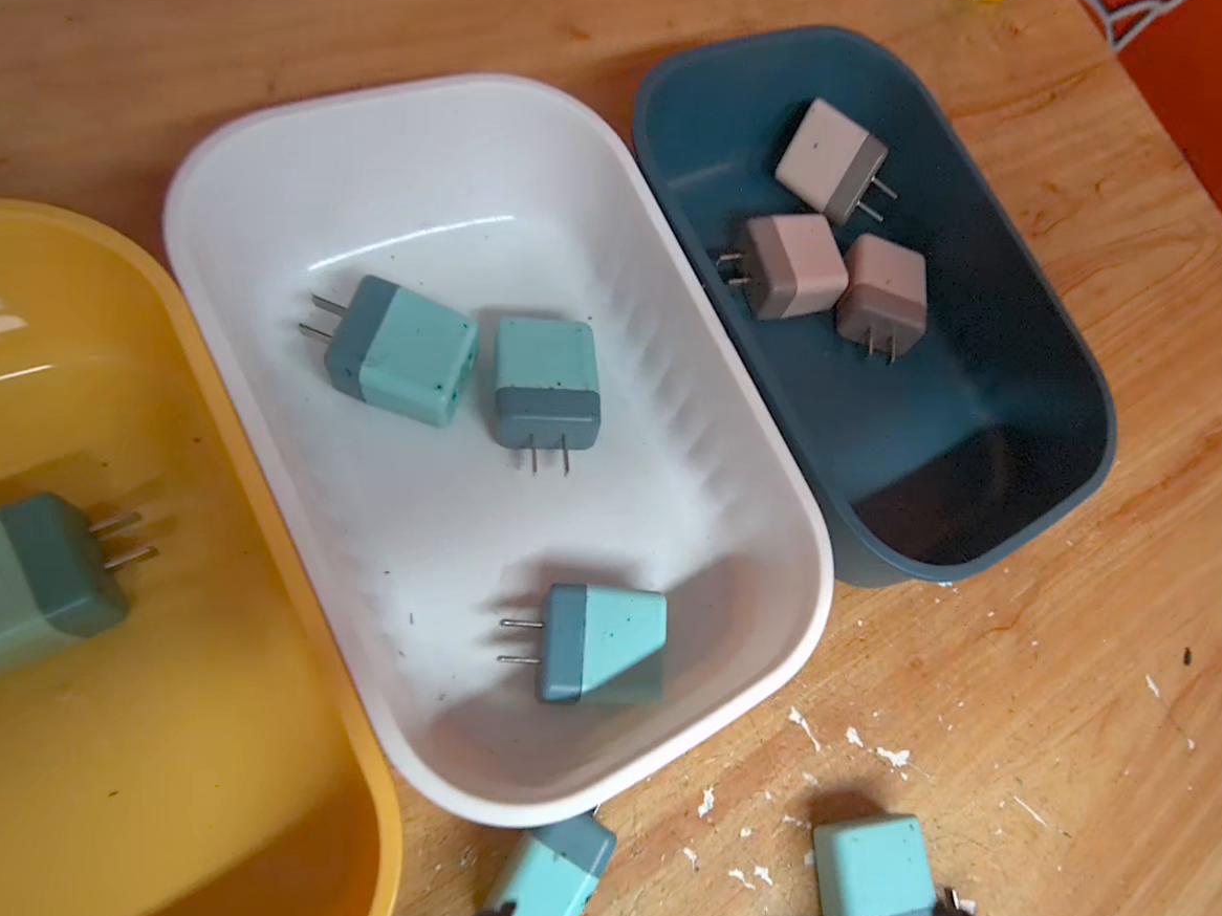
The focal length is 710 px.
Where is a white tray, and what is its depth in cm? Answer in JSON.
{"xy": [466, 189], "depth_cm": 30.4}
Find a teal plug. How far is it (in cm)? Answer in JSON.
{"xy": [599, 626], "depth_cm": 26.4}
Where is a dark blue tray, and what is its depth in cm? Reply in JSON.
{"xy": [948, 451], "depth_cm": 37.1}
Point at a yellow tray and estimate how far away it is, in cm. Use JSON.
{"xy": [47, 888], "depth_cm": 21.6}
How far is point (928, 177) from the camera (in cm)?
36.7
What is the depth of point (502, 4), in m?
0.365
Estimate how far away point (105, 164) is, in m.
0.283
